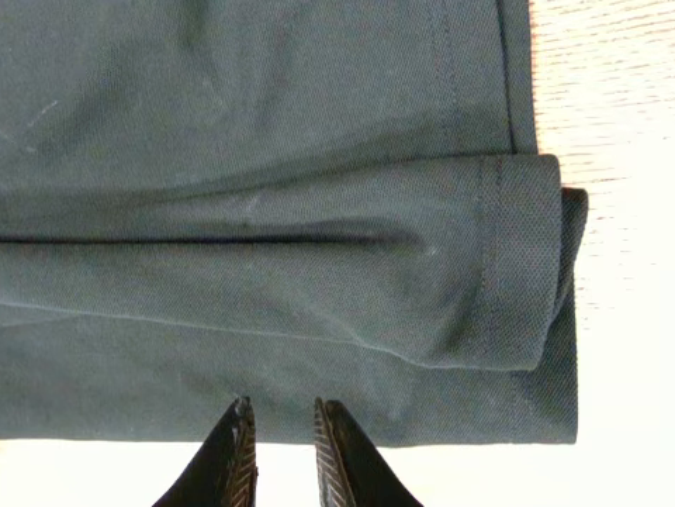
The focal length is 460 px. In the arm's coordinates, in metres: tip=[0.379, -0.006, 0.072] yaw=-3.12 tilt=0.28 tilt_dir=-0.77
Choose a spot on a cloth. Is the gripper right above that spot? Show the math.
Cloth: at (210, 202)
Spot straight below the gripper: (337, 300)
Error right in the image ≈ -0.050 m
Error up in the image ≈ 0.034 m
Image right, in the arm's axes = (cos(yaw), sin(yaw)) = (cos(-3.12), sin(-3.12)) = (-1.000, -0.022)
Image up, in the arm's axes = (-sin(yaw), cos(yaw)) = (0.022, -1.000)
Move = error right * image right + error up * image up = -0.050 * (-1.000, -0.022) + 0.034 * (0.022, -1.000) = (0.051, -0.033) m
New position = tip + move = (0.379, -0.006) + (0.051, -0.033) = (0.430, -0.039) m
Distance to move = sqrt(0.051^2 + (-0.033)^2) = 0.061 m
Lined up (within 0.02 m)? 0.061 >= 0.02, so no
